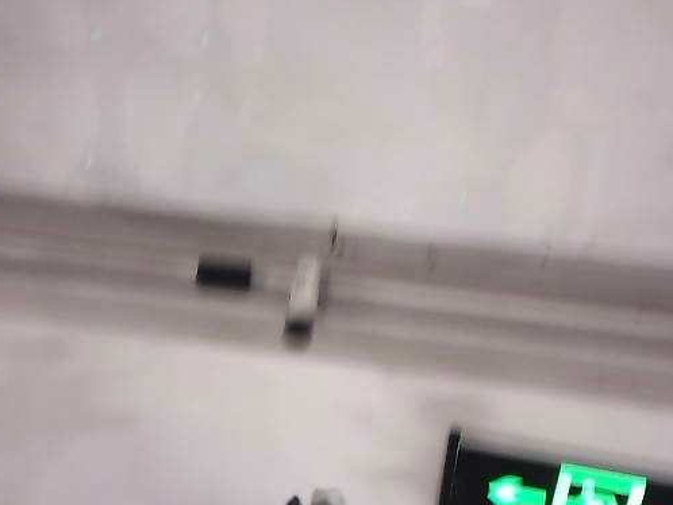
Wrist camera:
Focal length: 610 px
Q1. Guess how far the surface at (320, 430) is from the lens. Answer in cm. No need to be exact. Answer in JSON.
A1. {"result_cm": 45}

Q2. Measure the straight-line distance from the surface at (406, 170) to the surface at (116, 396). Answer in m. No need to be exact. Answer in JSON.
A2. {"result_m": 0.28}

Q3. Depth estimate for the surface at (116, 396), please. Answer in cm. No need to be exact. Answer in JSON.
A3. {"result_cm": 48}

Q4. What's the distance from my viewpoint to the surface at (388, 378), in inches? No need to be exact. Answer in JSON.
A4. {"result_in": 17}

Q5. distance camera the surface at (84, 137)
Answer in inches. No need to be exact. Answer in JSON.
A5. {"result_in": 16}

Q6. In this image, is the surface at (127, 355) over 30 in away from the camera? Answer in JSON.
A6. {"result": false}

